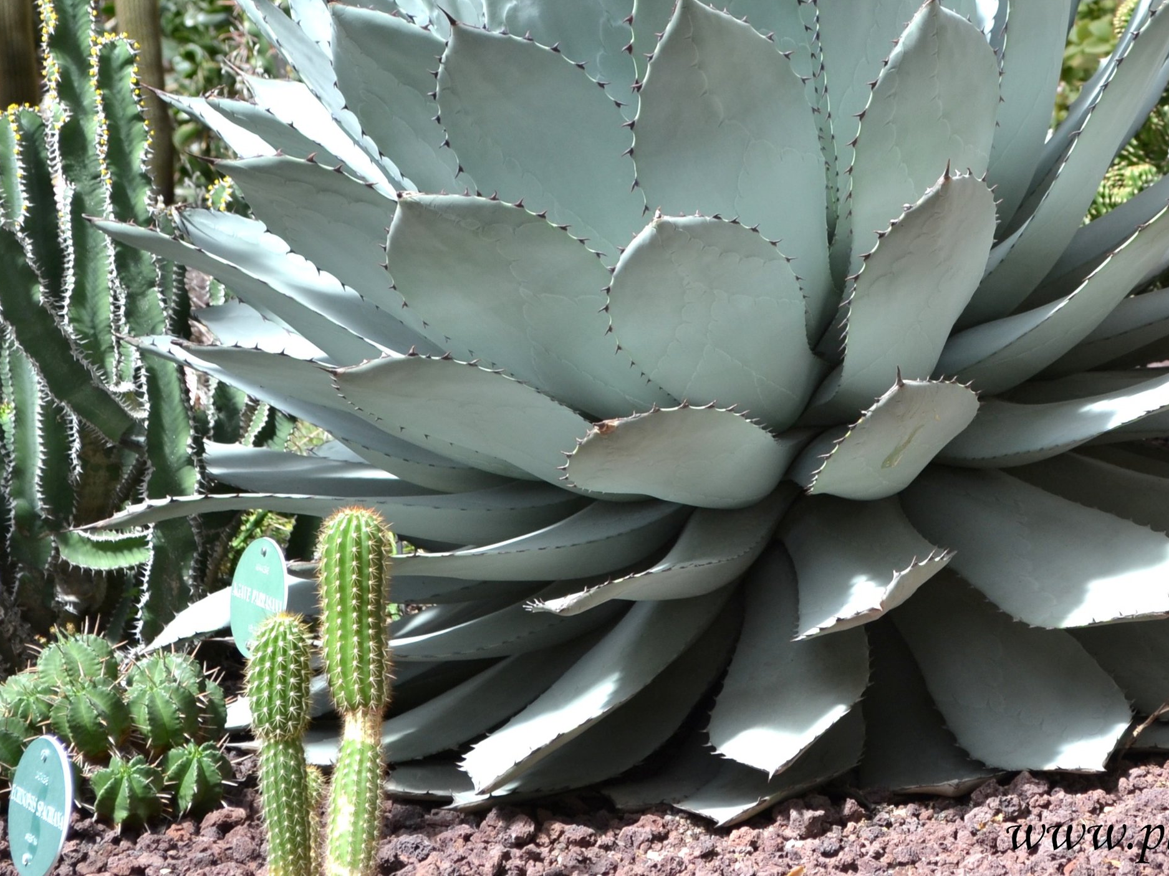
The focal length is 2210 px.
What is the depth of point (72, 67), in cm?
185.8
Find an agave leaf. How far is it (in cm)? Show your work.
Position in the image: (399, 510)
Endpoints: (100, 524), (572, 510)
Span in the image = sqrt((572 - 100)**2 + (524 - 510)**2) = 472 px
True span ~ 30.3 cm
Depth = focal length * true span / span in the image = 2210 * 30.3 / 472 = 141.9 cm
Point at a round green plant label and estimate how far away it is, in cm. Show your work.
Position in the image: (40, 806)
Endpoints: (31, 875), (50, 737)
Span in the image = sqrt((50 - 31)**2 + (875 - 737)**2) = 139 px
True span ~ 8.0 cm
Depth = focal length * true span / span in the image = 2210 * 8.0 / 139 = 127.2 cm
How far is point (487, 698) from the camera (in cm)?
143.9
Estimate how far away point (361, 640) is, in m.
1.189
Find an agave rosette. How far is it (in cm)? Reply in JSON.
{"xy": [782, 317], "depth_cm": 131.6}
